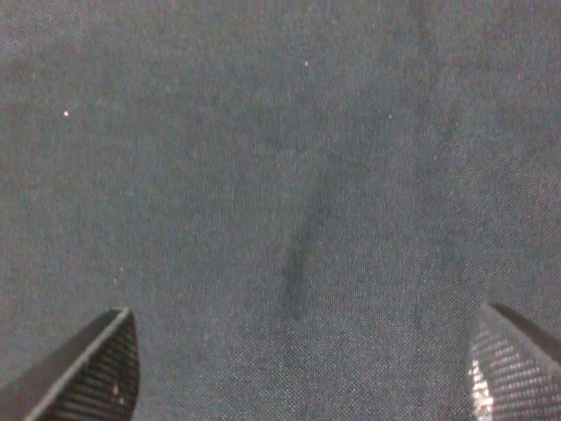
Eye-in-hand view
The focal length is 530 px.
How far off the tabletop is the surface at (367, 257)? Its height is 0.0cm.
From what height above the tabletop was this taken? The camera is at 33.9cm.
